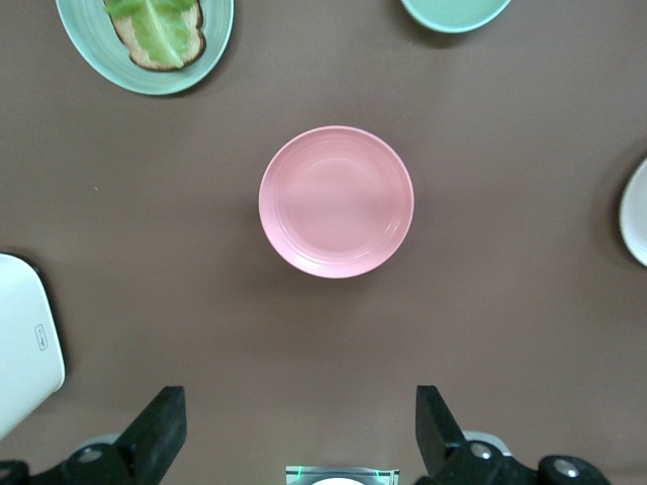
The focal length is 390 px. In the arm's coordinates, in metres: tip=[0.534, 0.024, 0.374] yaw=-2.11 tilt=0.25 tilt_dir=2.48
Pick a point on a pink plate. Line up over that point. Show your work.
Pink plate: pixel (336, 196)
Going straight down, the gripper lands at: (326, 199)
Offset right in the image ≈ 0.012 m
Offset up in the image ≈ 0.003 m
Image right, in the arm's axes = (cos(yaw), sin(yaw)) = (cos(-2.11), sin(-2.11)) = (-0.513, -0.858)
Image up, in the arm's axes = (-sin(yaw), cos(yaw)) = (0.858, -0.513)
Move = offset right × image right + offset up × image up = 0.012 × (-0.513, -0.858) + 0.003 × (0.858, -0.513) = (-0.004, -0.012) m
New position = tip + move = (0.534, 0.024) + (-0.004, -0.012) = (0.530, 0.012) m
Distance to move = √((-0.004)² + (-0.012)²) = 0.013 m
Lined up before the move (within 0.02 m)? 0.013 < 0.02, so yes
